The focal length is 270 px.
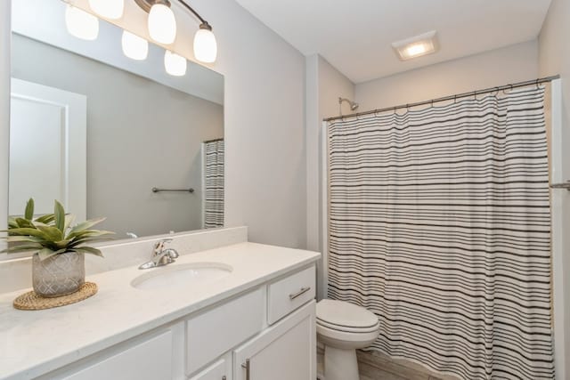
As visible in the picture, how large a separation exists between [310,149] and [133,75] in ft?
4.62

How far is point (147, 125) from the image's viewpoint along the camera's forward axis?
125 centimetres

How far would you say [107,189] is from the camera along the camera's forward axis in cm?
111

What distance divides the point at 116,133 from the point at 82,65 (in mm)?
275

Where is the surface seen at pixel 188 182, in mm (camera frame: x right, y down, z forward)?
(-514, -38, 1427)

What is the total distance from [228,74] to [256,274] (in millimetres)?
1186

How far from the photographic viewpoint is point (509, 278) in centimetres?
153

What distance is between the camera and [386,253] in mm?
1943

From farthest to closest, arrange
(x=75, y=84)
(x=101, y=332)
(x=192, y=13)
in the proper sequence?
(x=192, y=13), (x=75, y=84), (x=101, y=332)

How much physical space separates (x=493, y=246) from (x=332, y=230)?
41.2 inches

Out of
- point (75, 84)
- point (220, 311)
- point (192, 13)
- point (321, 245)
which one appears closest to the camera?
point (220, 311)

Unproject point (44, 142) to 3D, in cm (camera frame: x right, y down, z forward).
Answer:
(-86, -17, 95)

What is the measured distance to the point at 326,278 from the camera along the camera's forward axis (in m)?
2.24

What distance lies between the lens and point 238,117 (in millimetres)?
1653

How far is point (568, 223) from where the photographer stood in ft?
4.21

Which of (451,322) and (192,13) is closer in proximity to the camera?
(192,13)

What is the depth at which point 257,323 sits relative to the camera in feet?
3.32

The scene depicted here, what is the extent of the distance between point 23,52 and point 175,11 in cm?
69

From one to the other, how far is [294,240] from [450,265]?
107 centimetres

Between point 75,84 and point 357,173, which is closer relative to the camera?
point 75,84

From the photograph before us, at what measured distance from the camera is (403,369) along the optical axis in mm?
1796

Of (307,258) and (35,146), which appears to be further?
(307,258)

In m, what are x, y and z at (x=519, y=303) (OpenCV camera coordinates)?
(1.31, 0.63, 1.49)
